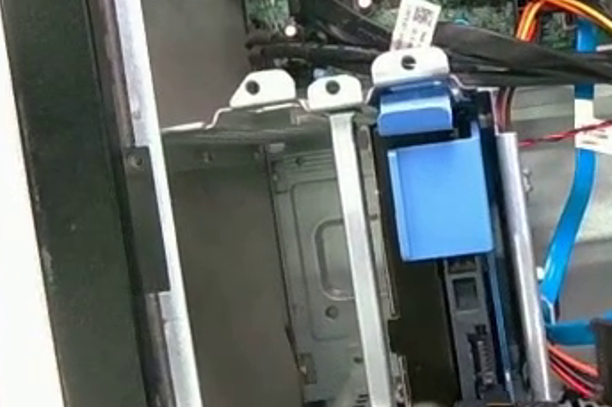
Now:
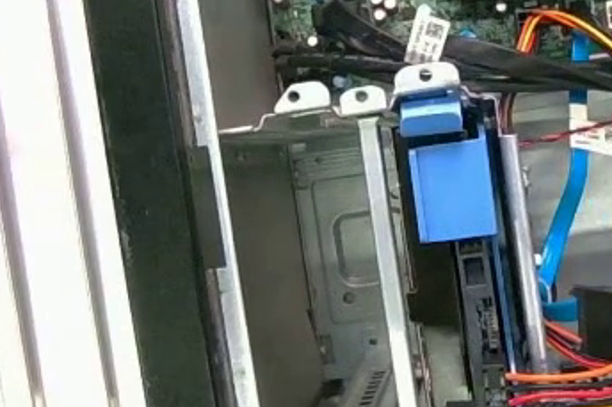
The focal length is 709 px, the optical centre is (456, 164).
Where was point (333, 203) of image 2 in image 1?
[315, 209]
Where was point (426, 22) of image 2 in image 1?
[413, 6]
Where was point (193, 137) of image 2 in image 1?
[130, 137]
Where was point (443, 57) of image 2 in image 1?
[432, 46]
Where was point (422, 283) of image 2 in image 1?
[404, 307]
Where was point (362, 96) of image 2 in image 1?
[333, 88]
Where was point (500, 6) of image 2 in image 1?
out of view
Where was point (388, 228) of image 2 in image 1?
[365, 239]
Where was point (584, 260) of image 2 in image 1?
[590, 271]
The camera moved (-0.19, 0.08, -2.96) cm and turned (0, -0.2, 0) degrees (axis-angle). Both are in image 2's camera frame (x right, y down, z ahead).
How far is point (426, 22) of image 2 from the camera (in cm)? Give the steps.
In image 1: (413, 6)
Lens distortion: small
Corrected for the turn = (413, 6) rotated by (0, 0.2, 0) degrees = (415, 6)
Shift in y = 6 − 22 = -16 px
Pixels from centre = 6 − 164 = -158 px
Depth = (focal length × move down − pixels from centre × move ahead) ÷ shift = (709 × 0.08 − (-158) × (-2.96)) ÷ (-16) = (56.72 − 467.68) ÷ (-16) = -410.96 ÷ (-16) = 25.7 cm
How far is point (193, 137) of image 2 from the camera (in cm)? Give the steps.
In image 1: (130, 137)
Lens distortion: small
Corrected for the turn = (130, 137) rotated by (0, 0.2, 0) degrees = (133, 137)
Shift in x = 133 − 193 = -60 px
Pixels from centre = 133 − 456 = -323 px
Depth = (focal length × move right − pixels from centre × move ahead) ÷ shift = (709 × (-0.19) − (-323) × (-2.96)) ÷ (-60) = (-134.71 − 956.08) ÷ (-60) = -1090.79 ÷ (-60) = 18.2 cm
